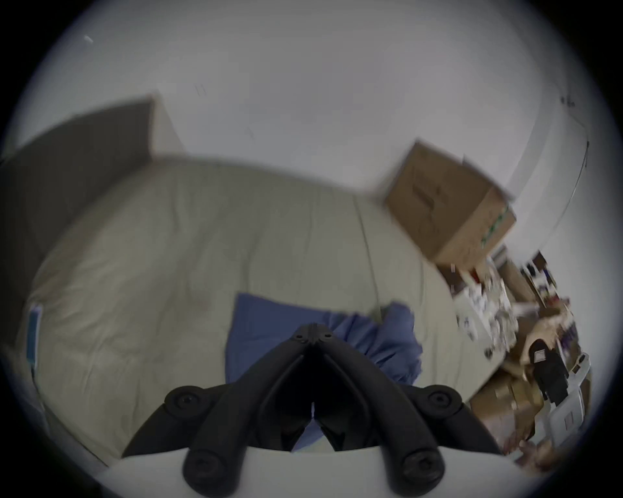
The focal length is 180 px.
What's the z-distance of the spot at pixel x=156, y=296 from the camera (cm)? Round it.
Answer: 26 cm
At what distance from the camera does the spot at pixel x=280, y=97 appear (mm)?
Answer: 680 mm
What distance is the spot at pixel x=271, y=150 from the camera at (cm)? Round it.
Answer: 89 cm
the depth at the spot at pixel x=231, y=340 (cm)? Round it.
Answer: 27 cm
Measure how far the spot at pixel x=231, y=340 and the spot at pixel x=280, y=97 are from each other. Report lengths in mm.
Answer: 979 mm
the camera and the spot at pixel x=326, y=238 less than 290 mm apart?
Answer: No
